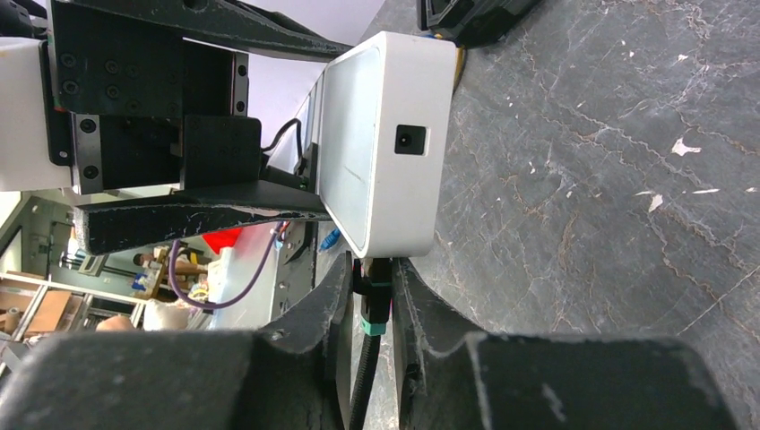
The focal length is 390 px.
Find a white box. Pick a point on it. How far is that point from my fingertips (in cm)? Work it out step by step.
Where the fingertips would meet: pixel (374, 260), depth ≈ 15.0 cm
White box: pixel (389, 80), depth ≈ 10.8 cm
Ahead = object depth - fingertip depth = 10.8 - 15.0 = -4.2 cm
Right of the fingertips ≈ 0.5 cm
Down from the fingertips ≈ -5.5 cm
Distance = √(ahead² + right² + down²) = √((-4.2)² + 0.5² + (-5.5)²) = 6.9 cm
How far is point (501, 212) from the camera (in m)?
0.24
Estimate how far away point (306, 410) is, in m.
0.05
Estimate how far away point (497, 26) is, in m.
0.28
